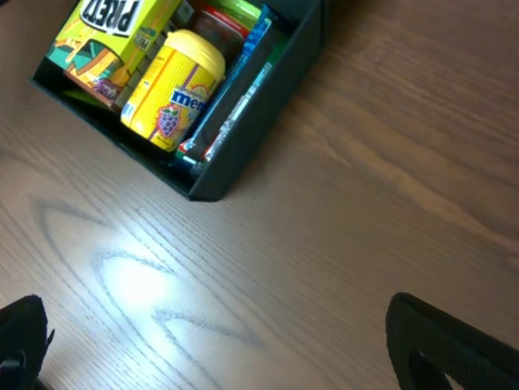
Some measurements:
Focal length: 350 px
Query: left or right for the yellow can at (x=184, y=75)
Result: left
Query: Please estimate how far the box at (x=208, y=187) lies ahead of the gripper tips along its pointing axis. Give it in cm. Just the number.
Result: 19.8
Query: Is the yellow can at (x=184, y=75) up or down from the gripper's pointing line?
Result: up
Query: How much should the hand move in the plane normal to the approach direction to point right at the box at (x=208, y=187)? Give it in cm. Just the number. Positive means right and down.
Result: (-0.4, 4.7)
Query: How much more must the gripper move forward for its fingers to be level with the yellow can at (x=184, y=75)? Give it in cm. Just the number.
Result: 22.1
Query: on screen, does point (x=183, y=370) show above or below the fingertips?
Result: Below
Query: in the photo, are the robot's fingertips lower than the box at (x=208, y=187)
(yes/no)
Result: Yes
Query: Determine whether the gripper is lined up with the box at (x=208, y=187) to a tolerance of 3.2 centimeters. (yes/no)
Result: No
